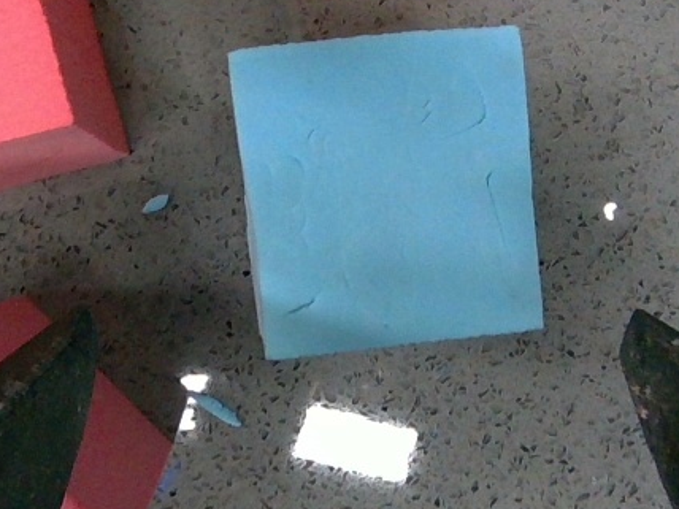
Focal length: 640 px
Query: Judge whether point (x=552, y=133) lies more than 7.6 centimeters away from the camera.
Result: yes
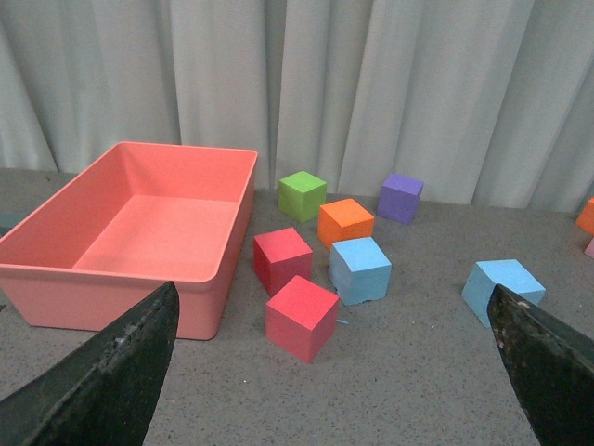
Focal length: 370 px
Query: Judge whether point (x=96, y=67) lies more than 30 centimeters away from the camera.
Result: yes
